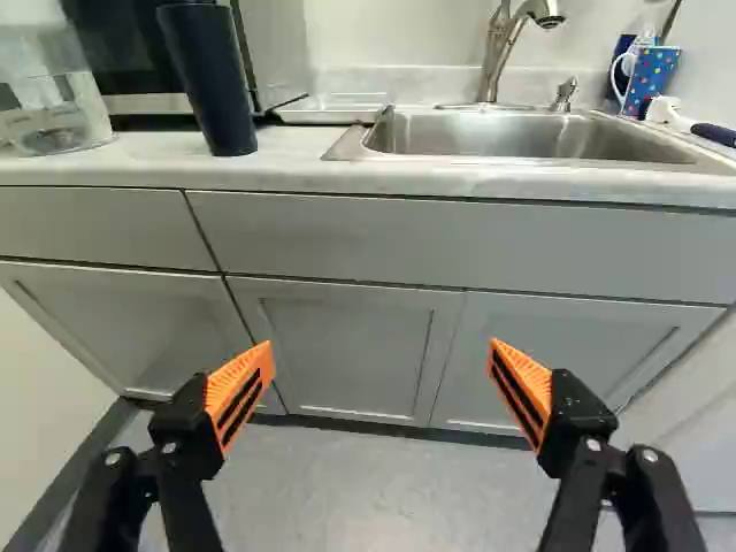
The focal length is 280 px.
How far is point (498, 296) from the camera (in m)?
0.49
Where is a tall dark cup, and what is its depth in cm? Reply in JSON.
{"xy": [211, 79], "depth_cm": 35.0}
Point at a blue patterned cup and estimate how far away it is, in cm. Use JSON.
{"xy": [653, 79], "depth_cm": 60.4}
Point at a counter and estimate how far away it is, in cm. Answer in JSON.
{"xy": [150, 166], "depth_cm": 39.9}
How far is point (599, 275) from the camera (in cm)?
44.6
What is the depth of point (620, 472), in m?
0.10
